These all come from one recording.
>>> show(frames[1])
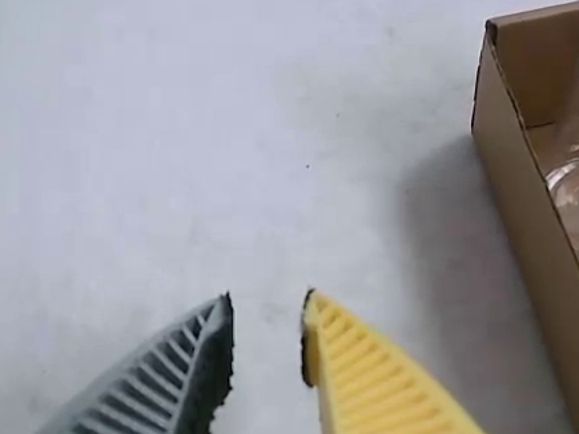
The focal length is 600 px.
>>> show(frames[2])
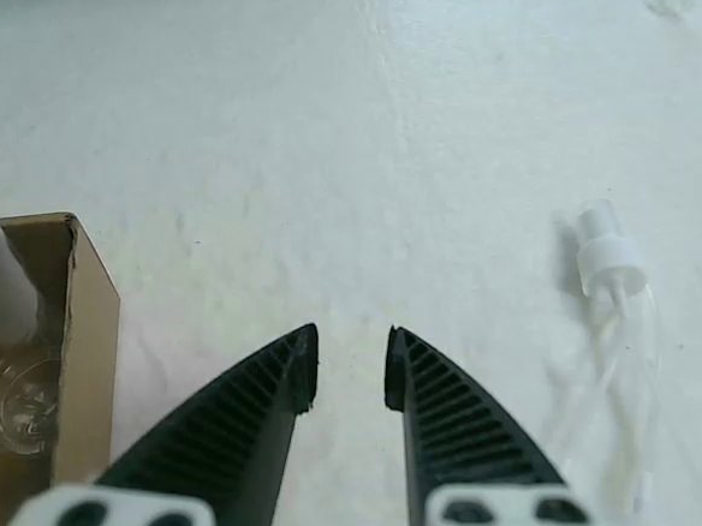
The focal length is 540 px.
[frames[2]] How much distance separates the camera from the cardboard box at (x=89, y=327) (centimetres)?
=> about 16.9 cm
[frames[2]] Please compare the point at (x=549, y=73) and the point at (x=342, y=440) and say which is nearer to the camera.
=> the point at (x=342, y=440)
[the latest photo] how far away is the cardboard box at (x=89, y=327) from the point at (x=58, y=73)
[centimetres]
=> about 18.8 cm
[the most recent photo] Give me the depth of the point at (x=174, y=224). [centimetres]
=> about 23.9 cm
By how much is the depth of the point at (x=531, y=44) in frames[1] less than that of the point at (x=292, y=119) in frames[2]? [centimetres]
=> 8.6 cm
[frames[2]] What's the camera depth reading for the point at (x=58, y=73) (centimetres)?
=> about 29.1 cm
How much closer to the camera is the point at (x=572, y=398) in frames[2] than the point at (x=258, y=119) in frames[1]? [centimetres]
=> 5.3 cm
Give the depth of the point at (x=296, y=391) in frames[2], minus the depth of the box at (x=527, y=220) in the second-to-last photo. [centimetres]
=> -6.1 cm
